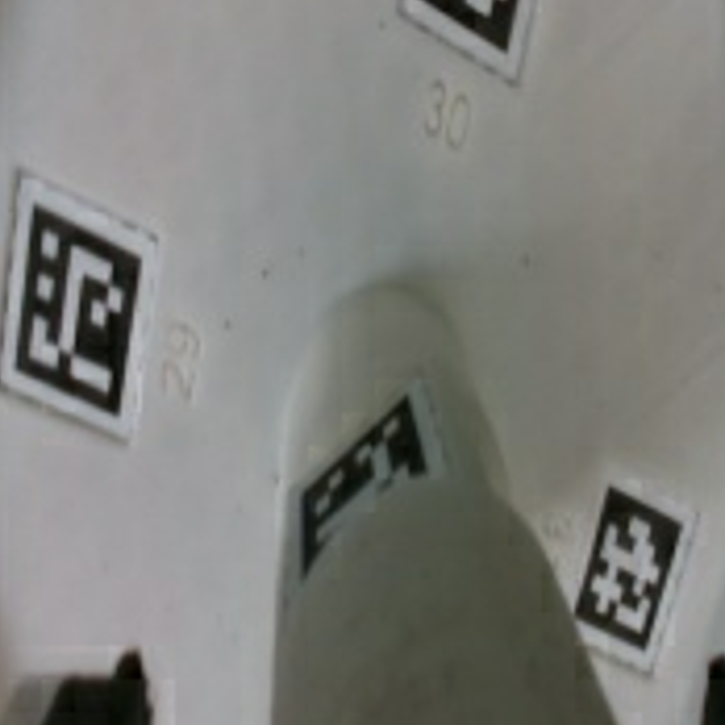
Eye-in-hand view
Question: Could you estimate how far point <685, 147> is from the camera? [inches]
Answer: 5.4 in

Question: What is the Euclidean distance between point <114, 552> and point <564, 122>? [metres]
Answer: 0.107 m

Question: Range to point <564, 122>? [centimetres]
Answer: 13.3 cm

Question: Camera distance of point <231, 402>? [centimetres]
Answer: 13.8 cm

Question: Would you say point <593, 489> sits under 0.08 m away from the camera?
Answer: no

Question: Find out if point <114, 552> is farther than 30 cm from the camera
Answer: no

